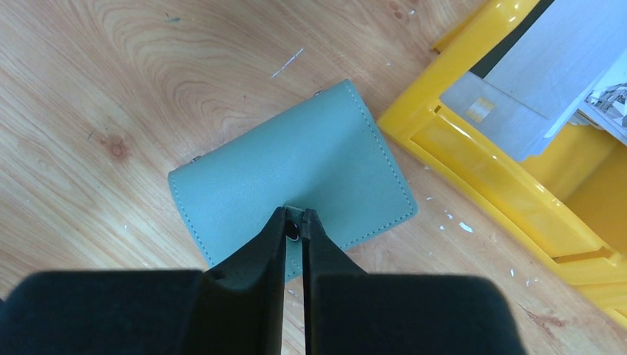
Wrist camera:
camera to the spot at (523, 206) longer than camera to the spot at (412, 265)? no
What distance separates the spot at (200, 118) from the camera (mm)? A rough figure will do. roughly 170 mm
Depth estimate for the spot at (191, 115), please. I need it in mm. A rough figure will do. roughly 170 mm
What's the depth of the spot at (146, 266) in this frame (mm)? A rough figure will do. roughly 180 mm
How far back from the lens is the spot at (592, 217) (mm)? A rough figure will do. roughly 148 mm
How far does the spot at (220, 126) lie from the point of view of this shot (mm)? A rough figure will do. roughly 171 mm
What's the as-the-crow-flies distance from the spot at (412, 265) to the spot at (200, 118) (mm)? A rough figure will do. roughly 142 mm
